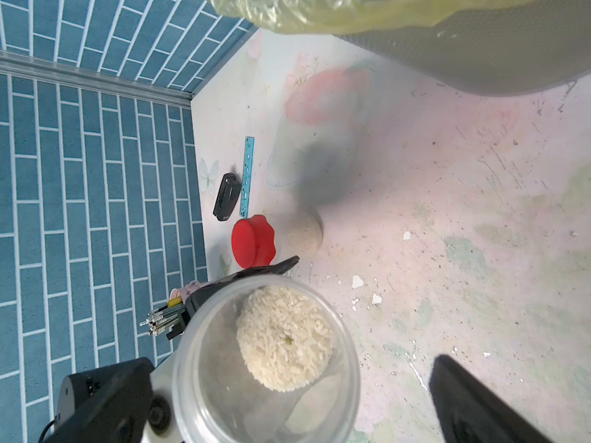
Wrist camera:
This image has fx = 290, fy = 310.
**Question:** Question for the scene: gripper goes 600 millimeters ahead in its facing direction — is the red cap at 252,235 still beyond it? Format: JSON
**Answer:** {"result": false}

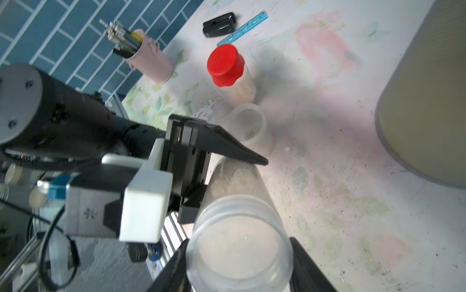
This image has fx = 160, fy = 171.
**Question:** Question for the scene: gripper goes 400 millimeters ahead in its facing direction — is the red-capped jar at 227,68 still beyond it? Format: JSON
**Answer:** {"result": false}

